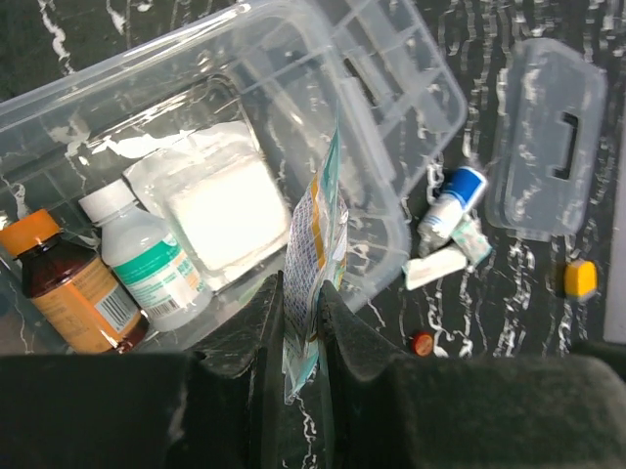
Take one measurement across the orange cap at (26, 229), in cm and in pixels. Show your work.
True size ≈ 1.6 cm
Edges: (21, 220), (35, 245)
Size in pixels = √((35 − 21)² + (245 − 220)²) = 29 px
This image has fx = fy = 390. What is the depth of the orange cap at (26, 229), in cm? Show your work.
Distance from the camera = focal length × true size / size in pixels = 390 × 1.6 / 29 = 21.5 cm
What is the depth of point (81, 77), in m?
0.145
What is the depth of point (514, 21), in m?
0.428
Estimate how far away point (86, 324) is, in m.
0.223
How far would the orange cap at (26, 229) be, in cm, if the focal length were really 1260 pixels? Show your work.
Distance from the camera = focal length × true size / size in pixels = 1260 × 1.6 / 29 = 69.5 cm
